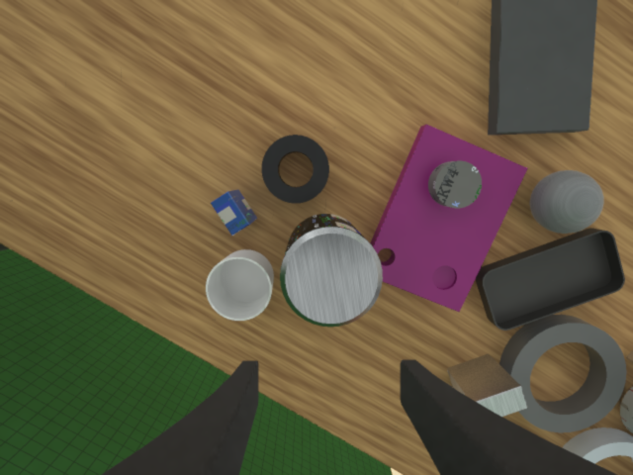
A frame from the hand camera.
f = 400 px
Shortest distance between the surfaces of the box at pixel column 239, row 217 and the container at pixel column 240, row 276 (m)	0.020
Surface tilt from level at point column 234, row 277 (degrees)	0
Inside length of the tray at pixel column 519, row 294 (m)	0.128
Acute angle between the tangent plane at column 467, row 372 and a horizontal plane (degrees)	90
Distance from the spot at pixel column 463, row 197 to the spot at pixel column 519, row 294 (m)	0.131
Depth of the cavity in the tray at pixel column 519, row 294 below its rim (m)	0.015
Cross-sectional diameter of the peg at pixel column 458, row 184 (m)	0.041
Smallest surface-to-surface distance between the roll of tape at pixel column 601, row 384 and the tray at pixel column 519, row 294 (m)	0.008
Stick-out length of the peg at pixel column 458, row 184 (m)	0.021
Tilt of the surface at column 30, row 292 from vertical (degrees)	0
